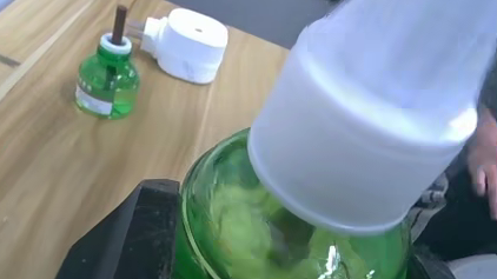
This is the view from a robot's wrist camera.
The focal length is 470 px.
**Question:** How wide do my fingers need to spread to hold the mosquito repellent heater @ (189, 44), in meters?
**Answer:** 0.073

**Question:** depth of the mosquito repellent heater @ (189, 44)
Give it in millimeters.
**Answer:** 398

